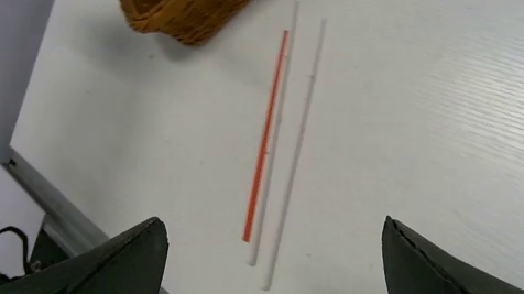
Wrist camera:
(1) The white chopstick located at <277, 119>: how far in front of the fingers, along the direction the hand points?
Solution: 19.9cm
